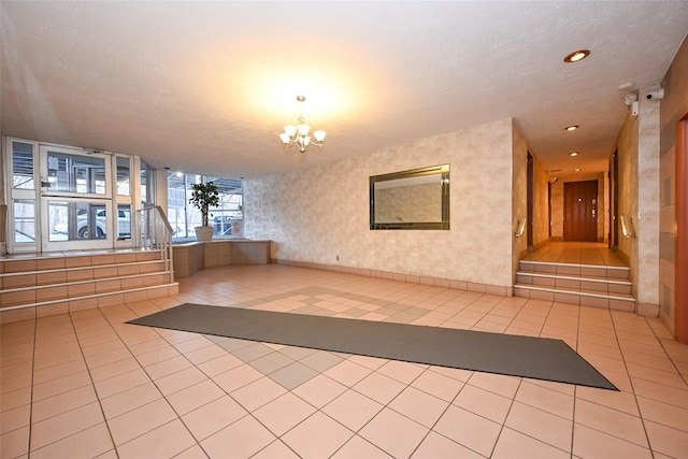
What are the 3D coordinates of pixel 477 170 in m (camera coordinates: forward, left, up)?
(4.70, -2.29, 1.01)

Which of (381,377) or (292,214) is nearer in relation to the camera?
(381,377)

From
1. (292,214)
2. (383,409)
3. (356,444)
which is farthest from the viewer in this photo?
(292,214)

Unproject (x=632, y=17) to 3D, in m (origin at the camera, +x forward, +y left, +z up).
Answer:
(2.21, -2.33, 1.71)

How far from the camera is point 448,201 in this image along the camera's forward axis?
5.07 m

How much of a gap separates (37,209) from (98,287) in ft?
8.82

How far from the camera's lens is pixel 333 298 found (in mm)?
4586

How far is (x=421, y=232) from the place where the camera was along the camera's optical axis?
5.49m

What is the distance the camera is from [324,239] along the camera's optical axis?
24.2 feet

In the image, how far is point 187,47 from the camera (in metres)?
2.52

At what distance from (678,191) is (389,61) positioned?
313cm

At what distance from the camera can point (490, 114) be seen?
4152 millimetres

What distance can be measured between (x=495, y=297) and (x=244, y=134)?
515 centimetres

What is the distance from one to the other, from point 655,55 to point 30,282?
26.9 feet

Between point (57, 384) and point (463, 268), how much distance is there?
17.1ft

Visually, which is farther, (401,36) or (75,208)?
(75,208)

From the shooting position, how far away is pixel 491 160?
4547mm

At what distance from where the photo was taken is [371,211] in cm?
629

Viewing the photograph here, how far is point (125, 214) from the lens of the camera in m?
6.42

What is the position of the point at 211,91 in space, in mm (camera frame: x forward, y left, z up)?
(3357, 1625, 1684)

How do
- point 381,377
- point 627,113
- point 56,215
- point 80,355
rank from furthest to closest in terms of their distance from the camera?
point 56,215 > point 627,113 > point 80,355 > point 381,377

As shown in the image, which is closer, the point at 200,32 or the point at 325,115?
the point at 200,32

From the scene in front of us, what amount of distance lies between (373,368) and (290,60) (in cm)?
298
